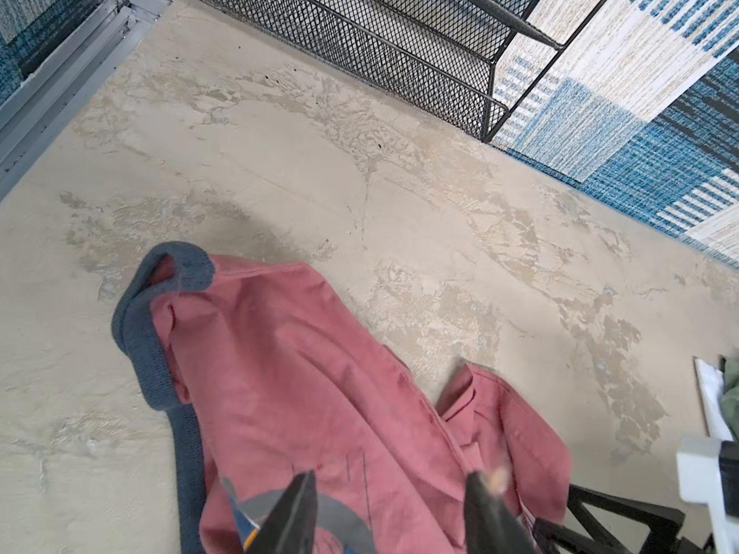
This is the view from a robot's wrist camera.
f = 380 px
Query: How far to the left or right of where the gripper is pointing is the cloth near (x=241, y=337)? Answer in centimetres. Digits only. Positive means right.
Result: -8.3
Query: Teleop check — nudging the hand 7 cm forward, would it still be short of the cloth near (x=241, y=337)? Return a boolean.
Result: true
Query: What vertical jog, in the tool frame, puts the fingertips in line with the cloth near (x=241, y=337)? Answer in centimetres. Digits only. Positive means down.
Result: 3.6
